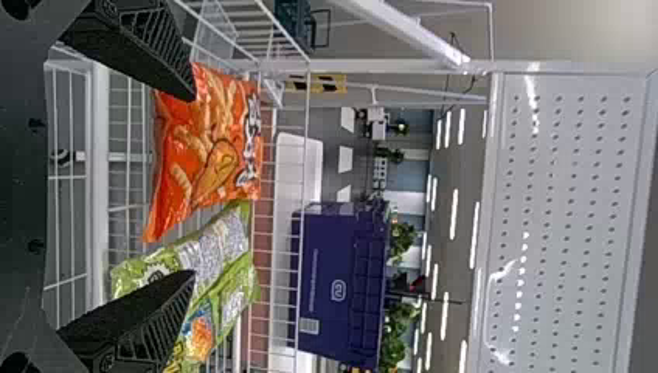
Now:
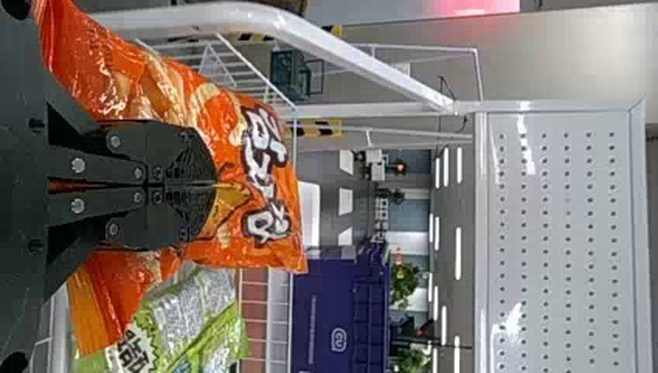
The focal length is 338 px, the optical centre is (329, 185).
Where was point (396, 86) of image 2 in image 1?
[415, 41]
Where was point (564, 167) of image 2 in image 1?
[575, 131]
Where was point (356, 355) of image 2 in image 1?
[354, 304]
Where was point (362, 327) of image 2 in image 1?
[361, 279]
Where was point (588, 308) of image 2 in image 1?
[582, 265]
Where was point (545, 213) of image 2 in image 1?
[551, 176]
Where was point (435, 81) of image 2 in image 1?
[445, 37]
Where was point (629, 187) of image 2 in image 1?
[637, 154]
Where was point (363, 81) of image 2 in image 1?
[370, 35]
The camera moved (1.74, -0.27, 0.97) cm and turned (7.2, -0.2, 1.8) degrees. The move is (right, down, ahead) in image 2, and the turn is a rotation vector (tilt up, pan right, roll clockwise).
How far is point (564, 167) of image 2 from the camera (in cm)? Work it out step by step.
In image 1: (575, 131)
Lens distortion: small
Without the rotation = (575, 131) rotated by (-7.2, 0.2, -1.8) degrees = (572, 166)
Parallax in x = 572 - 564 = 8 px, too small to triangulate
Depth by eye ~ 41.3 cm
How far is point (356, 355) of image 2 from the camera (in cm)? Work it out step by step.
In image 1: (354, 304)
Lens distortion: small
Without the rotation = (354, 304) rotated by (-7.2, 0.2, -1.8) degrees = (361, 353)
Parallax in x = 361 - 356 = 5 px, too small to triangulate
Depth by eye ~ 106.2 cm
